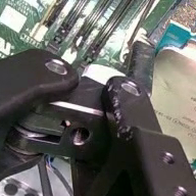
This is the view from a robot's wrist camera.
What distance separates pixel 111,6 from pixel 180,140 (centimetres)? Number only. 10.8
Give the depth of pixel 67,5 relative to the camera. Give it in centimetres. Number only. 23.8
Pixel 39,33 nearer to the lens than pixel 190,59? no
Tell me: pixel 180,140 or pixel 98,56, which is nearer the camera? pixel 180,140
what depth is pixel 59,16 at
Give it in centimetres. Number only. 24.2
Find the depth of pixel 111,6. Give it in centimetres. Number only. 23.3
